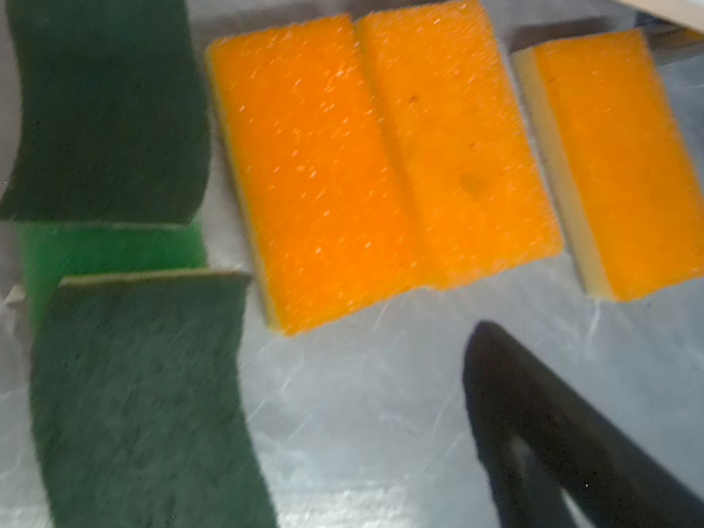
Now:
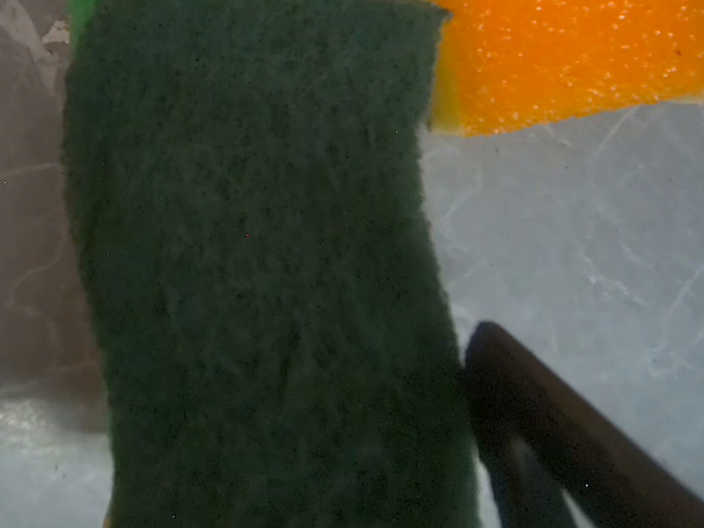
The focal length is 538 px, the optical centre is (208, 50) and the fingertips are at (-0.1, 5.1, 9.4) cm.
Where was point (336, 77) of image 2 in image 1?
[187, 331]
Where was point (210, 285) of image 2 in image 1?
[121, 476]
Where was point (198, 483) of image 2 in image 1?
out of view
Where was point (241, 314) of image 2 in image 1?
[140, 491]
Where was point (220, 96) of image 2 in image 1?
[121, 354]
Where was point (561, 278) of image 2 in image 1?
[361, 419]
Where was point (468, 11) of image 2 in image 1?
[276, 256]
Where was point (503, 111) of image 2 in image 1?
[301, 318]
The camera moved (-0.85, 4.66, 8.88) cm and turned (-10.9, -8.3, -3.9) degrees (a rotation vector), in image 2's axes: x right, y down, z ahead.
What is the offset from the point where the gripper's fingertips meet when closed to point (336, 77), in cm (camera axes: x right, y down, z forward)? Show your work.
Same point in image 1: (187, 331)
Lens distortion: small, but non-square pixels can throw off triangulation
Estimated depth ≈ 10.1 cm
Right of the camera = (x - centre x) · depth / focal length = (336 - 208) · 10.1 / 538 = 2.4 cm
Down from the camera = (y - centre y) · depth / focal length = (77 - 50) · 10.1 / 538 = 0.5 cm
From the fingertips = (right, down, depth) - fingertips = (2.4, 0.5, 10.1) - (-0.1, 5.1, 9.4) = (2.5, -4.6, 0.7) cm
Between the fingers? no
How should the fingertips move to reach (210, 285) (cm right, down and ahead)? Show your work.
Same point in image 1: (121, 476)
Lens distortion: small, but non-square pixels can throw off triangulation
Estimated depth ≈ 9.2 cm
Right of the camera ≈ 0.0 cm
Down from the camera ≈ 3.8 cm
From the fingertips = (right, down, depth) - fingertips = (0.0, 3.8, 9.2) - (-0.1, 5.1, 9.4) = (0.1, -1.3, -0.2) cm
Between the fingers? maybe
